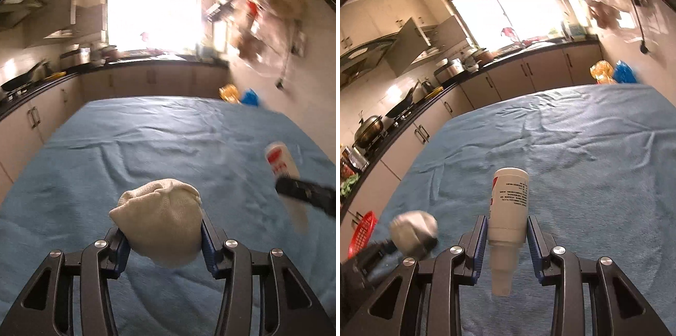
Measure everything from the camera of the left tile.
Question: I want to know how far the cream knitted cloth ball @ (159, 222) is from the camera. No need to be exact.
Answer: 8 cm.

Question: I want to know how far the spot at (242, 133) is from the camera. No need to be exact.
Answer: 30 cm.

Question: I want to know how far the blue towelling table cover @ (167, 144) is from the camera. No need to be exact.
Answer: 26 cm.

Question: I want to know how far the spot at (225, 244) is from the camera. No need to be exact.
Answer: 8 cm.

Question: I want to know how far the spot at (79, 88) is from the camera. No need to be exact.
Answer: 124 cm.

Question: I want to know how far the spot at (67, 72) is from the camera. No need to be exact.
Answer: 113 cm.

